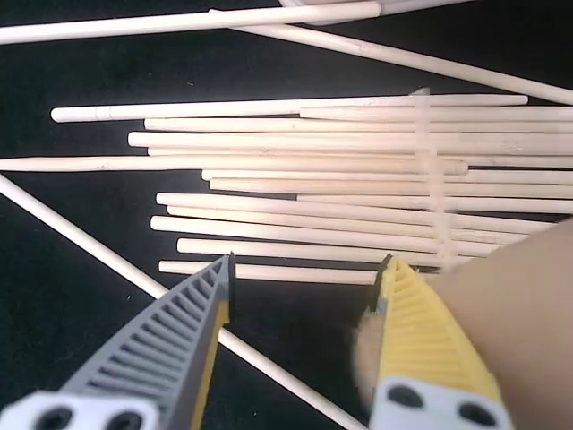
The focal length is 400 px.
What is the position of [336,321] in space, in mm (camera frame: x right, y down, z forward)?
(20, 43, 167)

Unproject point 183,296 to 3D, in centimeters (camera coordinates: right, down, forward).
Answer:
(-2.8, 2.2, 10.8)

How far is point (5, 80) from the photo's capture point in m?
0.173

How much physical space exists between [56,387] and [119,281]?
0.050 meters

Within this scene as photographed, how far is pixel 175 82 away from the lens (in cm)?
17.2

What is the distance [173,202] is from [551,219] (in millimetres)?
158

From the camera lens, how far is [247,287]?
168mm

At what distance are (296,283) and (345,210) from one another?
0.037 metres

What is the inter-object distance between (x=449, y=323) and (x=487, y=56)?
0.126 meters

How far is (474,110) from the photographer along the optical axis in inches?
6.67

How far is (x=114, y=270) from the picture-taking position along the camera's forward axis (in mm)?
169

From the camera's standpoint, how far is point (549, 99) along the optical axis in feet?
0.556

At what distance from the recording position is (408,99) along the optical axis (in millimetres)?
171

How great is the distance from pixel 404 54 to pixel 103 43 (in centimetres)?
12.8

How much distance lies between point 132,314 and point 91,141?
0.074m

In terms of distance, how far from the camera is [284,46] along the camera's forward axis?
0.573 feet

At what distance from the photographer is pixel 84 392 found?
0.077 metres

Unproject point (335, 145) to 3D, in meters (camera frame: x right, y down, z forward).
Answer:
(0.020, -0.029, 0.168)
